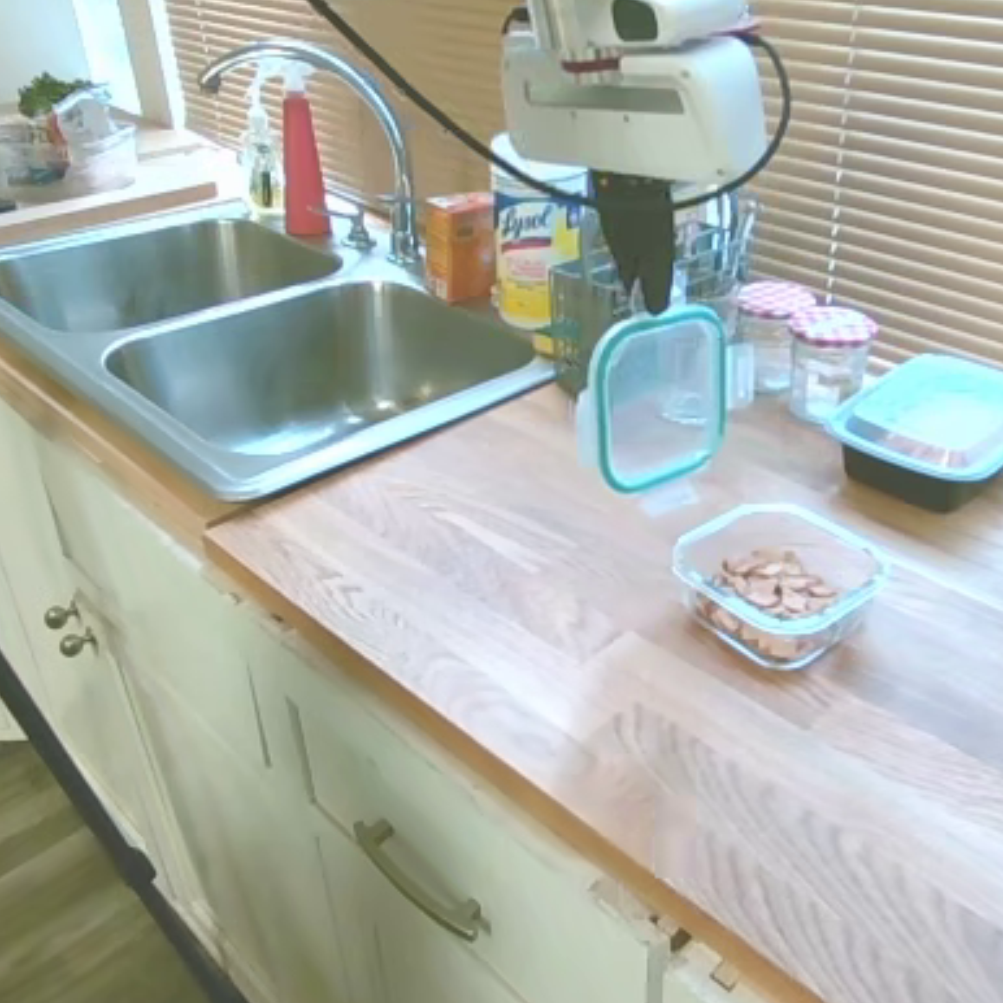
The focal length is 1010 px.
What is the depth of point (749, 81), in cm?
55.6
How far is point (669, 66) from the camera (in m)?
0.544
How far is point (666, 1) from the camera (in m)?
0.528
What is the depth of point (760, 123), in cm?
56.8
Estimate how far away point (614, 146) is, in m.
0.619
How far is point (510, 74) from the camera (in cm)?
66.0
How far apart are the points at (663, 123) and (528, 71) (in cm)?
12.0
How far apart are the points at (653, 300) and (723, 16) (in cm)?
19.1
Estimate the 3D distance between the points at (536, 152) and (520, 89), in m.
0.041
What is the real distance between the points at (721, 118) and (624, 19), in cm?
7.3
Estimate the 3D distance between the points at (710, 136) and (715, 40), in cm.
5.1
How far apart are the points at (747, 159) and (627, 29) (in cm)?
9.5
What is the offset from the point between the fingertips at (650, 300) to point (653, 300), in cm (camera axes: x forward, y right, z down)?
-1.4, 0.1, 0.2
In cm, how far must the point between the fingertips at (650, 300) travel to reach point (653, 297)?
1.5
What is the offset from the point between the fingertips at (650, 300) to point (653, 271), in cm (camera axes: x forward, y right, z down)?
-2.7, 0.1, -1.4
